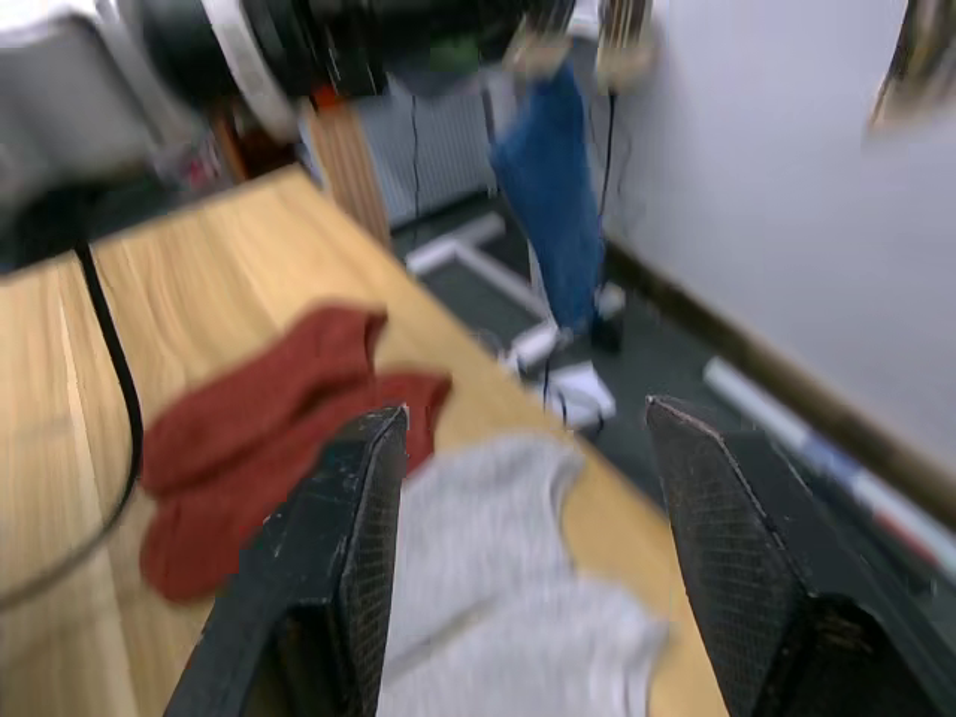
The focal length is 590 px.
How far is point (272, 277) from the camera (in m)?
0.466
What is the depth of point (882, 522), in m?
0.890
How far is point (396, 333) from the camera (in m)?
0.391
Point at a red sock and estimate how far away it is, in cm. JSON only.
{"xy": [224, 418], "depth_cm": 34.1}
